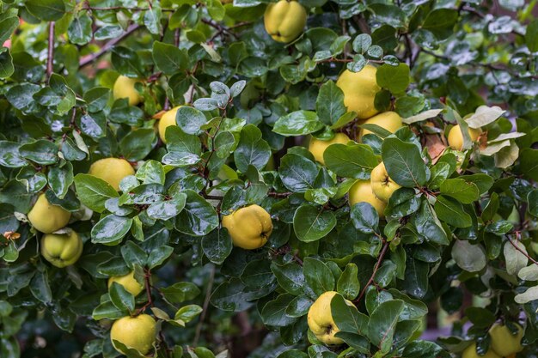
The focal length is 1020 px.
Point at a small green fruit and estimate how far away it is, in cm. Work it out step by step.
Location: (134, 332)
Opposite edges: (110, 331), (155, 333)
Size in the image = √((155 − 110)² + (333 − 331)²) = 45 px
Real size ≈ 7.1 cm
Depth = focal length × real size / size in the image = 1020 × 7.1 / 45 = 160.9 cm
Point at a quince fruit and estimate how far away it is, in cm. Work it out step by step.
Location: (360, 91)
Opposite edges: (357, 72), (364, 118)
Size in the image = √((364 − 357)² + (118 − 72)²) = 47 px
Real size ≈ 7.6 cm
Depth = focal length × real size / size in the image = 1020 × 7.6 / 47 = 164.9 cm
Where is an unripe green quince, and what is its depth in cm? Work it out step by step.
Location: (248, 227)
Opposite edges: (223, 225), (272, 228)
Size in the image = √((272 − 223)² + (228 − 225)²) = 49 px
Real size ≈ 7.4 cm
Depth = focal length × real size / size in the image = 1020 × 7.4 / 49 = 154.0 cm
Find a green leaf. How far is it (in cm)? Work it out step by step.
Location: (351, 160)
Opposite edges: (323, 156), (377, 163)
Size in the image = √((377 − 323)² + (163 − 156)²) = 54 px
Real size ≈ 7.9 cm
Depth = focal length × real size / size in the image = 1020 × 7.9 / 54 = 149.2 cm
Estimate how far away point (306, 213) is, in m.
1.489
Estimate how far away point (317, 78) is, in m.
1.778
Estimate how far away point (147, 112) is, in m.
1.790
